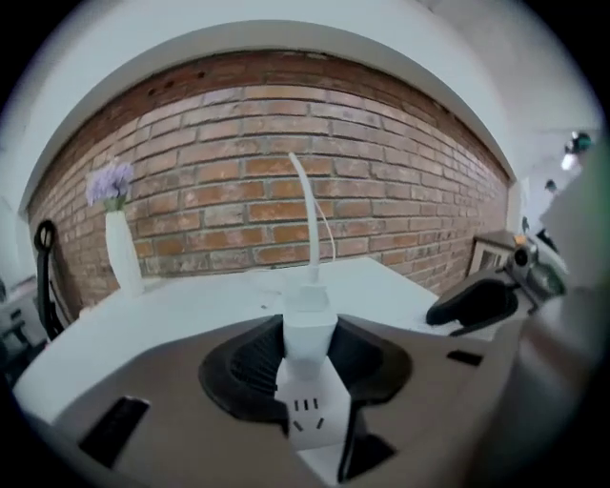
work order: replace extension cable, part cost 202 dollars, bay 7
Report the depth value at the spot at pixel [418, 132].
398 millimetres
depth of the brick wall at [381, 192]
419 millimetres
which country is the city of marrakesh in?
marrakesh is in morocco.
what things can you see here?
there's a white plug with a cable held in a black gripper, a white socket block, a vase of purple flowers, a white table and a brick wall.
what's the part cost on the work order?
the part cost is 202 dollars.
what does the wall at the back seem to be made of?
it seems to be made of bricks with mortar between them.
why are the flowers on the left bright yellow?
they aren't yellow, the flowers on the left are light purple.
